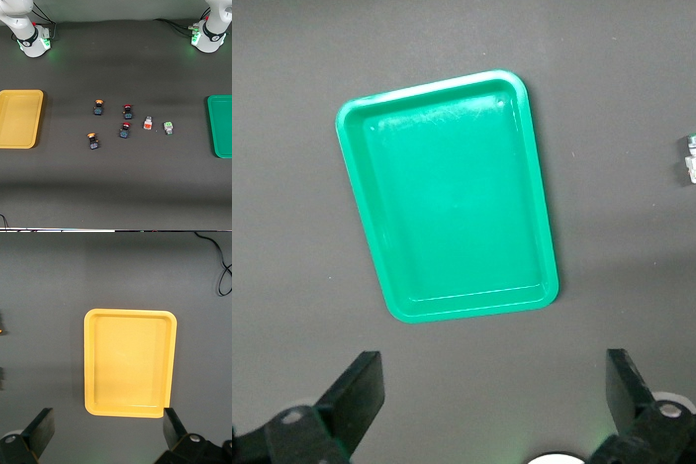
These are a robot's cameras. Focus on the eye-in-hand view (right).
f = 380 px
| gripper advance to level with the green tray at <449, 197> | 0.399 m |
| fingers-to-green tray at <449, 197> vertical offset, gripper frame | Up 0.076 m |
